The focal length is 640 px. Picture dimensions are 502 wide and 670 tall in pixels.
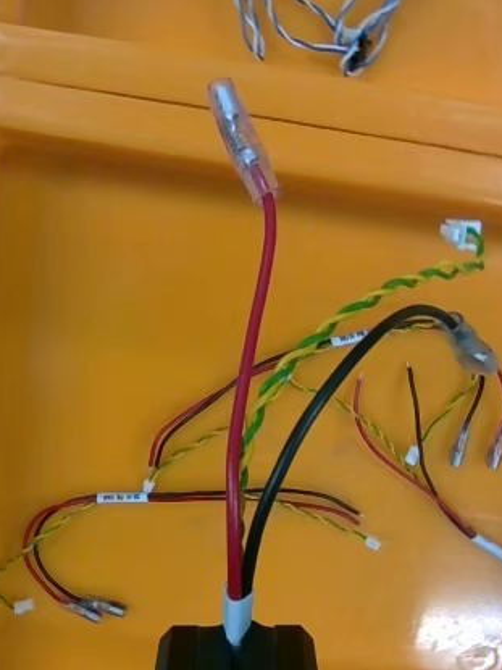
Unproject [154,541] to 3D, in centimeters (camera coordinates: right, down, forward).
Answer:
(-4.6, 9.8, 30.1)

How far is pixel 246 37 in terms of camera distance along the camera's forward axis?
0.820 feet

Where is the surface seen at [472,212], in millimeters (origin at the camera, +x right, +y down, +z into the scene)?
(77, -43, 224)

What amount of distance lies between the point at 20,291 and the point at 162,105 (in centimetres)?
11.8

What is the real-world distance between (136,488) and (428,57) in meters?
0.223

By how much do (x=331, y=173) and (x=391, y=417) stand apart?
12.9 cm

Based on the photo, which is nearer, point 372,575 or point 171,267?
point 171,267

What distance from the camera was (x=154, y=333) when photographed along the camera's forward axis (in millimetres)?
277

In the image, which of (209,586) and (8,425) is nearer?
(8,425)

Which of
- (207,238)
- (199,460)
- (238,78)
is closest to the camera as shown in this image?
(238,78)

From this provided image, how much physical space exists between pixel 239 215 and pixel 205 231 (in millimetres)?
16

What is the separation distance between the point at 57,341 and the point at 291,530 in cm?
13.9

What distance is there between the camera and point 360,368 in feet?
0.927

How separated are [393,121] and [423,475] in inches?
6.56

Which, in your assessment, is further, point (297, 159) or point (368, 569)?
point (368, 569)

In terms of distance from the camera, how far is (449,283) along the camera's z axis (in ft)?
0.901

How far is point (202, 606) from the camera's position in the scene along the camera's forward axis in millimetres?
310

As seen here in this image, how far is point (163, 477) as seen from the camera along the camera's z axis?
29.3 centimetres

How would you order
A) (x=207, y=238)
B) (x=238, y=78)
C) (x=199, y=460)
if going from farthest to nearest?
(x=199, y=460) > (x=207, y=238) > (x=238, y=78)

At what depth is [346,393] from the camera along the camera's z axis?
0.285 metres

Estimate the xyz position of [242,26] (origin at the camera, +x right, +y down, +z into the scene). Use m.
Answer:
(-0.003, -0.121, 0.249)

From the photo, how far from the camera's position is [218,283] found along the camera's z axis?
27.3cm

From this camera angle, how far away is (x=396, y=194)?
0.692 feet
